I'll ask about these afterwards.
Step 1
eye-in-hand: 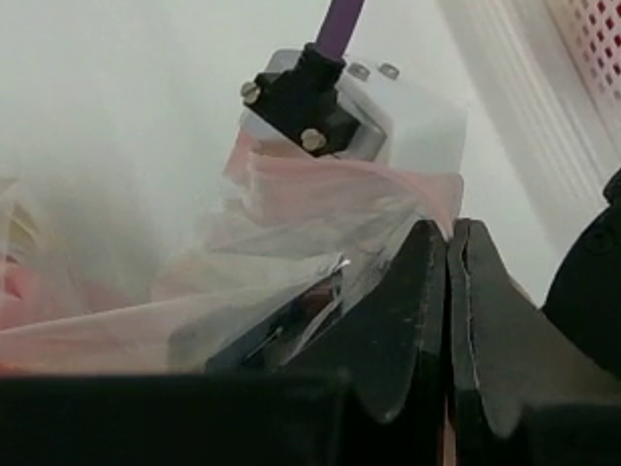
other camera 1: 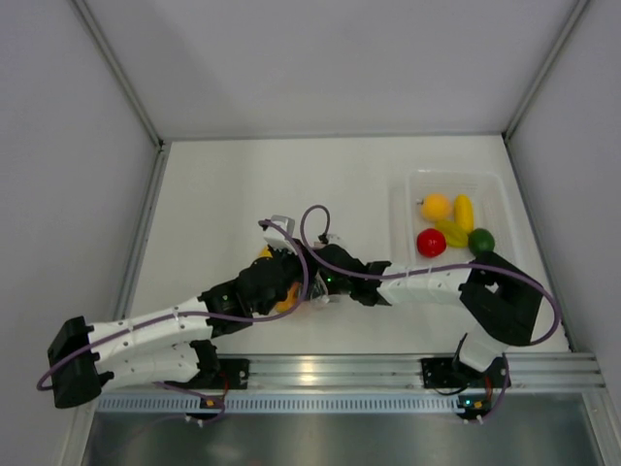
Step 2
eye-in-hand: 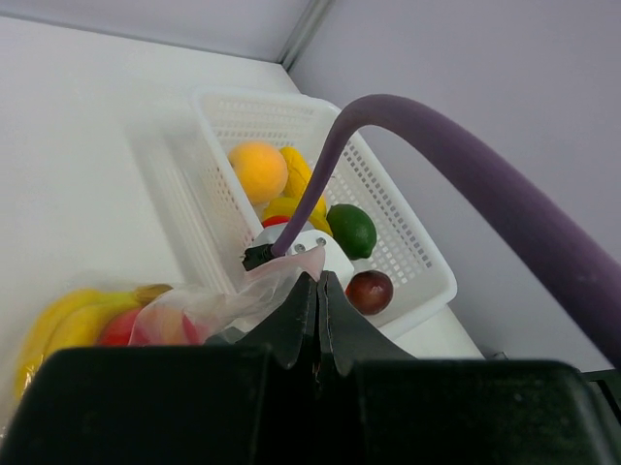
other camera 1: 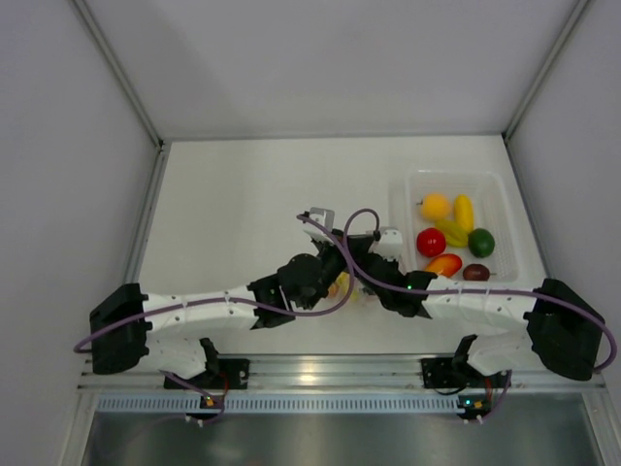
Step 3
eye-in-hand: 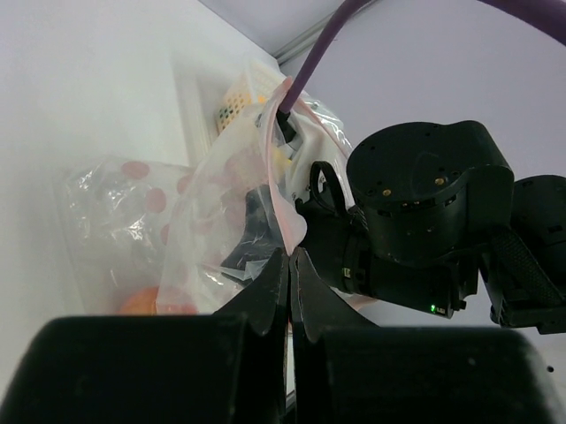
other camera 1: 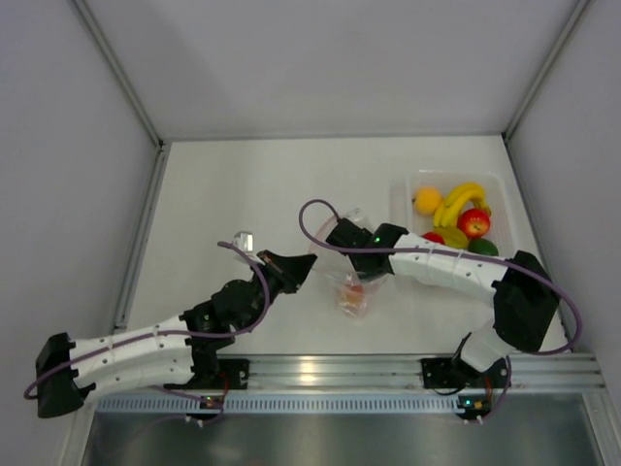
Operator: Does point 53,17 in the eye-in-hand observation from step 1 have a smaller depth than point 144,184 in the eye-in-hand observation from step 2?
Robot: yes
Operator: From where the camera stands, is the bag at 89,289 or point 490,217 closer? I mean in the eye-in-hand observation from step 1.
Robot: the bag at 89,289
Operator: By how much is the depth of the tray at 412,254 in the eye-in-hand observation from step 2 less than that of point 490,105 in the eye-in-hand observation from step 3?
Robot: 144 millimeters
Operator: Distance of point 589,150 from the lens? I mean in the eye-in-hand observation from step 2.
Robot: 498 millimeters
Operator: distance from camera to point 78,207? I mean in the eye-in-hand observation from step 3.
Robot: 320 millimeters
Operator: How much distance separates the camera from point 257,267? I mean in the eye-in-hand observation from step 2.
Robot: 188 millimeters
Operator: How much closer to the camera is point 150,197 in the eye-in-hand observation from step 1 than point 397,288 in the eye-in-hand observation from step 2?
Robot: 182 millimeters
